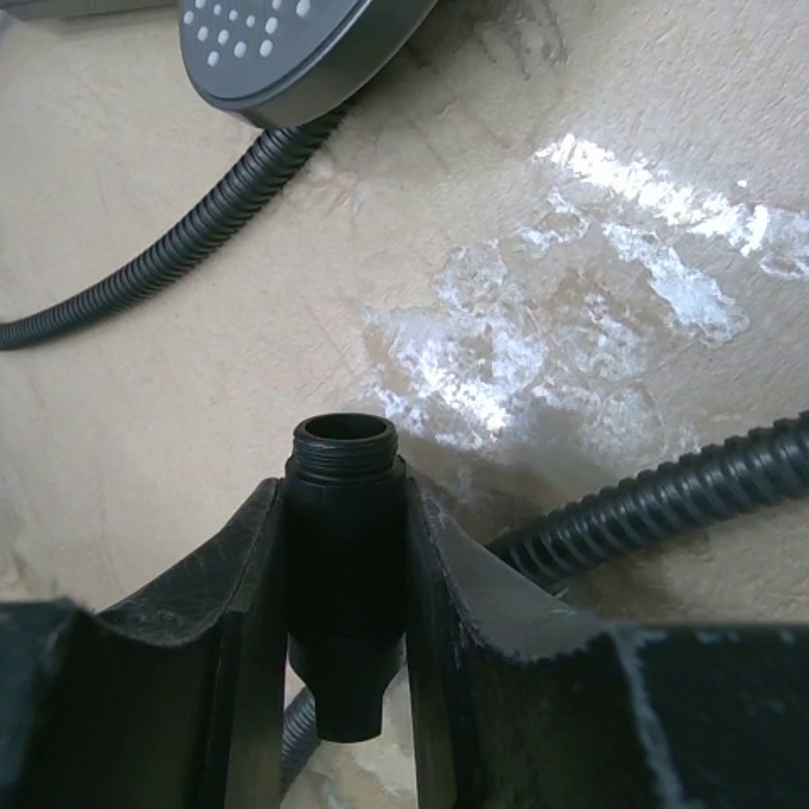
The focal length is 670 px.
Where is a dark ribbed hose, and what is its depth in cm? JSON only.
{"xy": [792, 459], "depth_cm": 11.0}
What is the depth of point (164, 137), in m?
0.240
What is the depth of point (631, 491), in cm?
13.0
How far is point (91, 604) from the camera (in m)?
0.287
